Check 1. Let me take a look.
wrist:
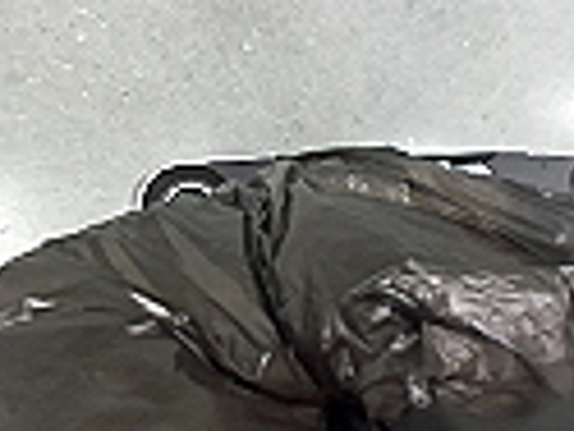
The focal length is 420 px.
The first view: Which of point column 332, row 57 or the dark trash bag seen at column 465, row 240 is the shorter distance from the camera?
the dark trash bag seen at column 465, row 240
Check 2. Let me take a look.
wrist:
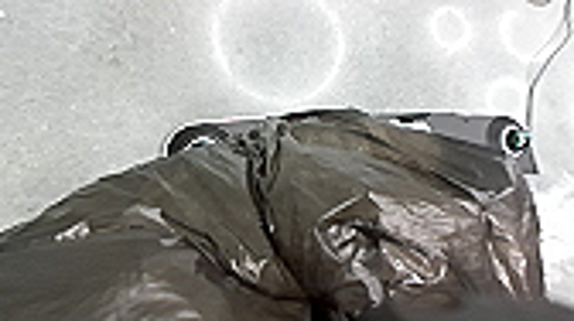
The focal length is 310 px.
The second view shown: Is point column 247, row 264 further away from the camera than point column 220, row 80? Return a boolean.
false
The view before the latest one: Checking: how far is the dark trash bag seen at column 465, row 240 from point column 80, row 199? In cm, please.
67 cm
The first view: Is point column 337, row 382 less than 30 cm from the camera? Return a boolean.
true
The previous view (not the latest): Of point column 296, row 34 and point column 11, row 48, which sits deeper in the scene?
point column 296, row 34
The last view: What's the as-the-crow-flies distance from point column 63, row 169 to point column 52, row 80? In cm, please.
19 cm
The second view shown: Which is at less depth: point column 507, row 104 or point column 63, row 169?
point column 63, row 169
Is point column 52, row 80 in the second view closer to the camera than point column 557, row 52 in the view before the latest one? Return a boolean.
true
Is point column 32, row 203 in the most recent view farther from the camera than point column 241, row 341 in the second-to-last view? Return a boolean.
true
